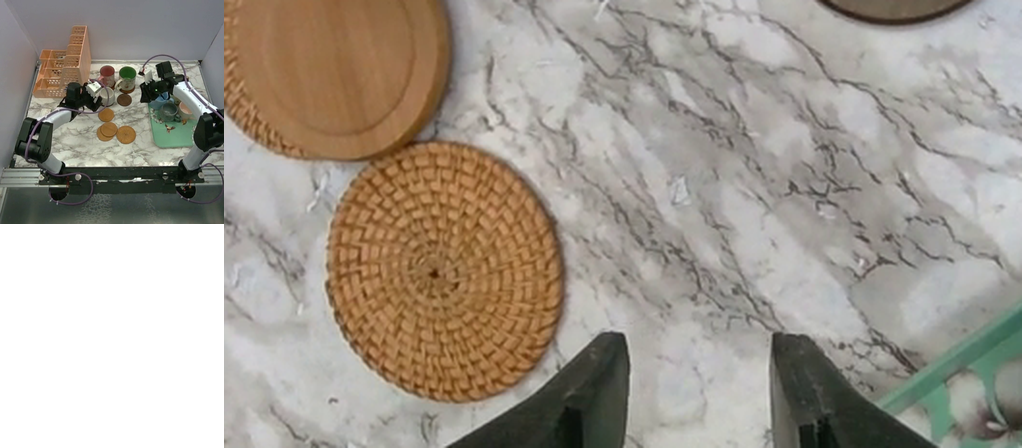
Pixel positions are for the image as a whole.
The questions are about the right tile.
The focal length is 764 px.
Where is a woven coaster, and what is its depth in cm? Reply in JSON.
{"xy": [445, 271], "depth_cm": 30.8}
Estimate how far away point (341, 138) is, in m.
0.301
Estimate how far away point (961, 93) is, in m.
0.264
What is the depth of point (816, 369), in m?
0.119
